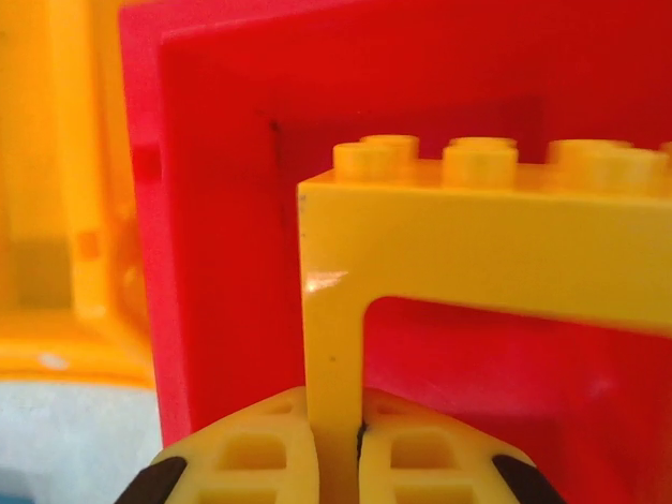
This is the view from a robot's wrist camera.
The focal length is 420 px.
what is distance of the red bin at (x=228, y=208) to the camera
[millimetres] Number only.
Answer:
120
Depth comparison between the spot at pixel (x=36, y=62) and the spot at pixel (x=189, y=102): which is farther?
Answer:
spot at pixel (x=36, y=62)
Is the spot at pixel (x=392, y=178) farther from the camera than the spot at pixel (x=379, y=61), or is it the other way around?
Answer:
spot at pixel (x=379, y=61)
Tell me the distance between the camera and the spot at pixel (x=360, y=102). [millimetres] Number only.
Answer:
141
